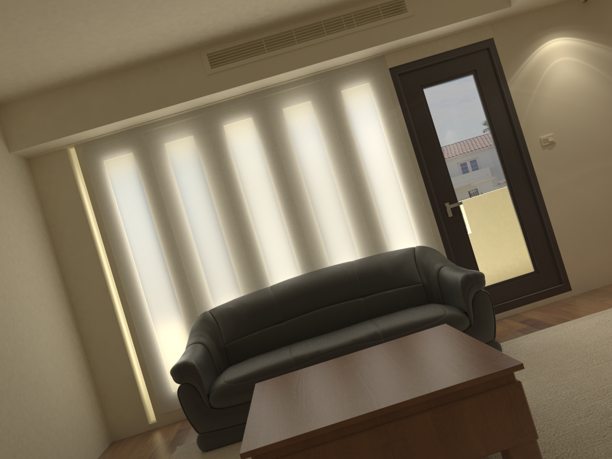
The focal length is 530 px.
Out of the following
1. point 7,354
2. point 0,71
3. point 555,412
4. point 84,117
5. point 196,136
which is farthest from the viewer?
point 196,136

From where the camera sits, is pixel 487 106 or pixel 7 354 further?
pixel 487 106

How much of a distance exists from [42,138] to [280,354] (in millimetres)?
2660

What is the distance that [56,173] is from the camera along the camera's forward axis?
4.68m

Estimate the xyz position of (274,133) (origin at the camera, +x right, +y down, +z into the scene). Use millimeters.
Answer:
(-286, -858, 4742)

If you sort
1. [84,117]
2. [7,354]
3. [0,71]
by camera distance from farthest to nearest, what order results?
[84,117], [0,71], [7,354]

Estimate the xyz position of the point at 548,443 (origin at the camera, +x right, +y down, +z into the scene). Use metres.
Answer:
(1.10, 0.97, 2.41)

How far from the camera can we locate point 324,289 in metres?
4.31

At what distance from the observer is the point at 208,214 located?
4.70 m

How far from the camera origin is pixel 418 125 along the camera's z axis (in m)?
4.83

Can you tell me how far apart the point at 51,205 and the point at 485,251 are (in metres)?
3.92

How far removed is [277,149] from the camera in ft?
15.6

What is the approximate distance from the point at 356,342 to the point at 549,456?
1.57 metres

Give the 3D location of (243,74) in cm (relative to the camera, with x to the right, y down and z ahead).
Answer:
(-53, -131, 446)

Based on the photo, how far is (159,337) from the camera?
466 centimetres

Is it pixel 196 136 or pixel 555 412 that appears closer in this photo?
pixel 555 412

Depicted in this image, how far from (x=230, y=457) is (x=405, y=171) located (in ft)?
9.11

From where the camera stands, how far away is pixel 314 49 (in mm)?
4491

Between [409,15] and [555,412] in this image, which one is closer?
[555,412]

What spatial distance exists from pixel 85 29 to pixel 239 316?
2.38 metres

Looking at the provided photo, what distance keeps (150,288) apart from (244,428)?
5.35 ft

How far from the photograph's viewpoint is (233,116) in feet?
15.5

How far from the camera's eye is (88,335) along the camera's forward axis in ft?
15.3
